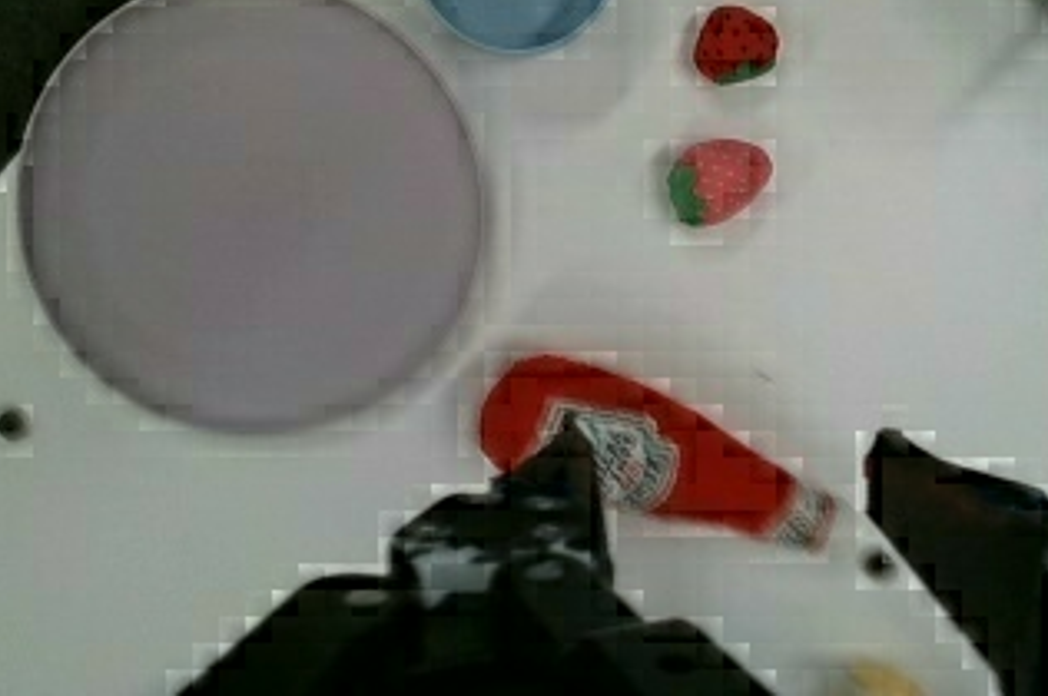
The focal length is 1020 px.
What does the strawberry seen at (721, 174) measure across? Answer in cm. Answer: 5.6 centimetres
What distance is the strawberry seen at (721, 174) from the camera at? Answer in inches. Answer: 22.3 inches
